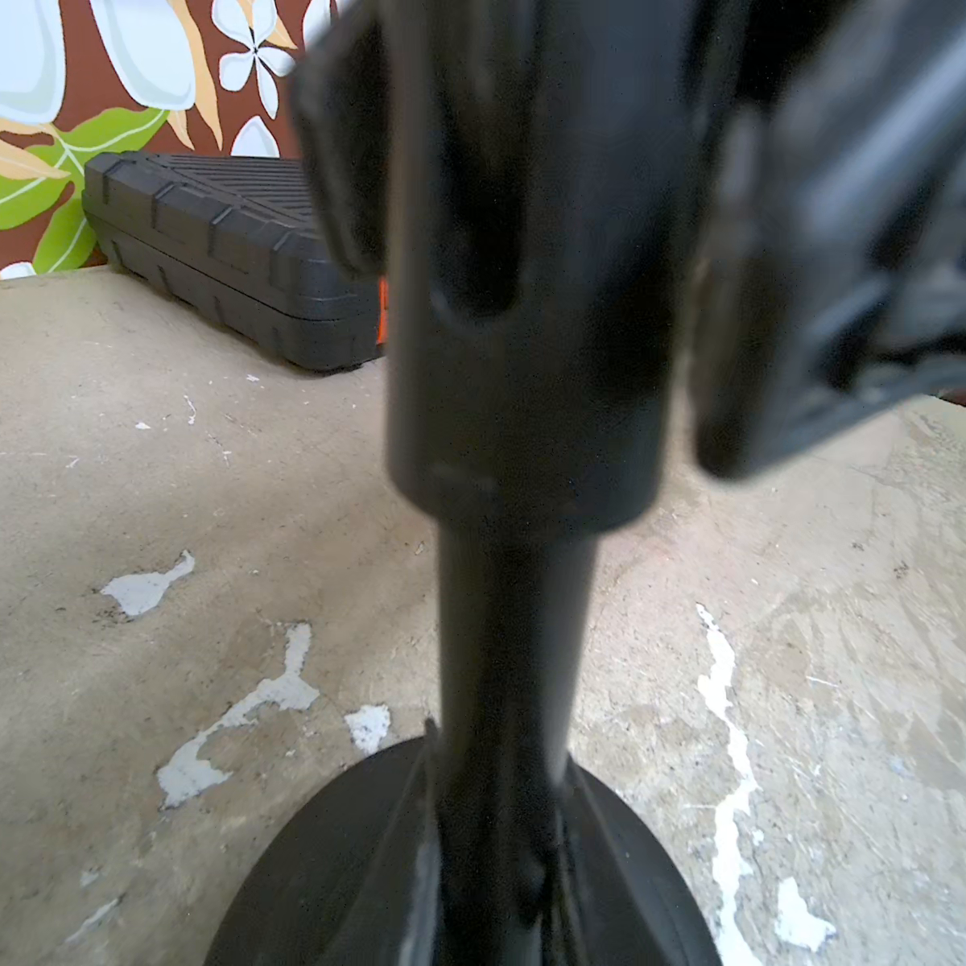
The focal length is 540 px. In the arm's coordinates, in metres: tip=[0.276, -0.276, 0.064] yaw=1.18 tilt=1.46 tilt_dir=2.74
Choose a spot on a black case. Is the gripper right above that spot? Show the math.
Black case: pixel (207, 226)
Where the gripper would land: (462, 935)
Error right in the picture ≈ -0.184 m
Error up in the picture ≈ 0.305 m
Picture right, in the arm's axes = (cos(yaw), sin(yaw)) = (cos(1.18), sin(1.18)) = (0.381, 0.925)
Picture up, in the arm's axes = (-sin(yaw), cos(yaw)) = (-0.925, 0.381)
Move = error right × picture right + error up × picture up = -0.184 × (0.381, 0.925) + 0.305 × (-0.925, 0.381) = (-0.352, -0.054) m
Goal = tip + move = (0.276, -0.276) + (-0.352, -0.054) = (-0.076, -0.330) m
Distance to move = √((-0.352)² + (-0.054)²) = 0.356 m
Lined up (within 0.02 m)? 0.356 ≥ 0.02, so no
